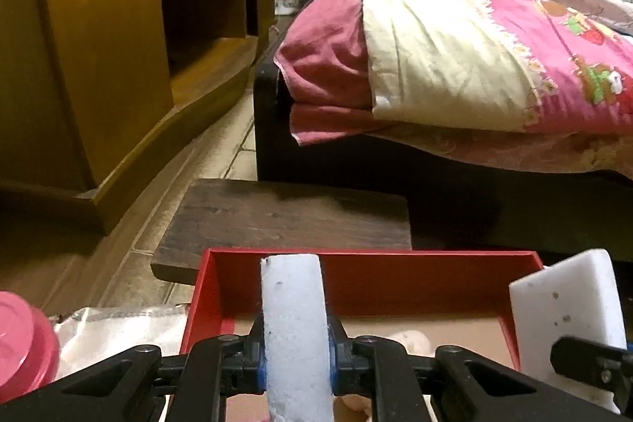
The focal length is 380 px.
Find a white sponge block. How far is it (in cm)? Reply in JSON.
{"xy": [294, 303], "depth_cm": 10.8}
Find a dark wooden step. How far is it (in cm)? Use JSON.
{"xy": [291, 216], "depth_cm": 42.8}
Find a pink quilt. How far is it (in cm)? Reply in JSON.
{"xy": [506, 58], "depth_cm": 33.4}
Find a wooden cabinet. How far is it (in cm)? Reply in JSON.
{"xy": [97, 58], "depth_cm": 55.5}
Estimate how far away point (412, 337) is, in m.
0.247
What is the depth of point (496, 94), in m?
0.341
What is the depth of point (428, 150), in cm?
41.0
